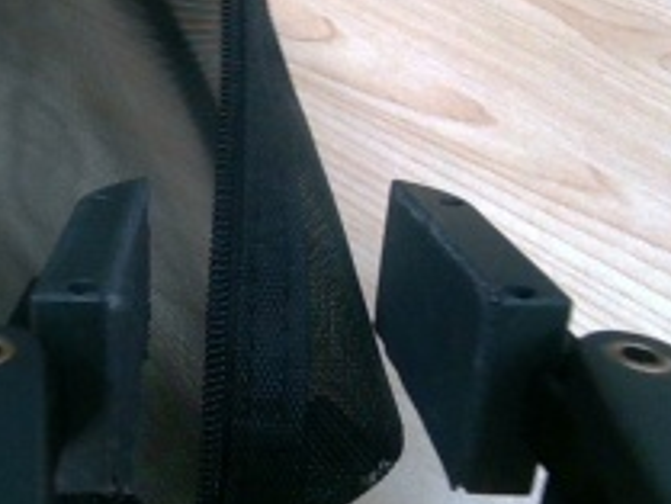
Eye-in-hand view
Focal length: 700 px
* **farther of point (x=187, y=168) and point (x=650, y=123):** point (x=650, y=123)
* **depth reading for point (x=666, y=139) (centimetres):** 21.4
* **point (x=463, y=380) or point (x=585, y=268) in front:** point (x=463, y=380)
